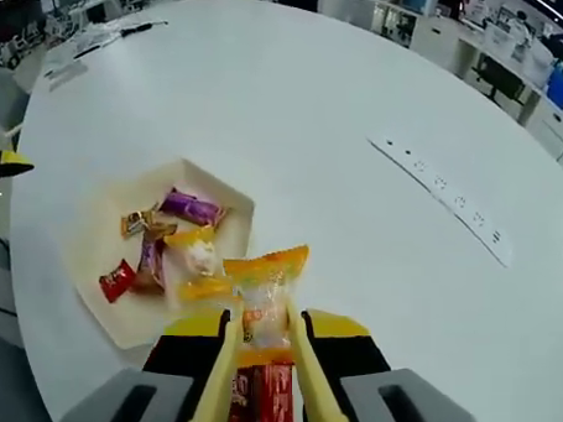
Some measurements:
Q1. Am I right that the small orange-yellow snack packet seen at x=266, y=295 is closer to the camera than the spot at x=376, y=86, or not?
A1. yes

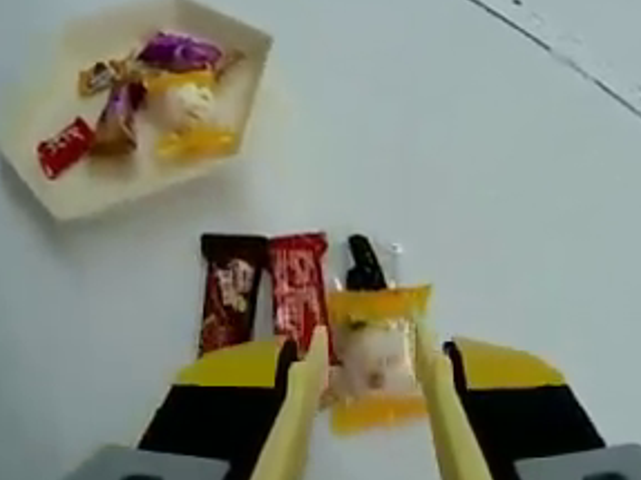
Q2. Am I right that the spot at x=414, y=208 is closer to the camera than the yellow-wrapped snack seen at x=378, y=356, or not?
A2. no

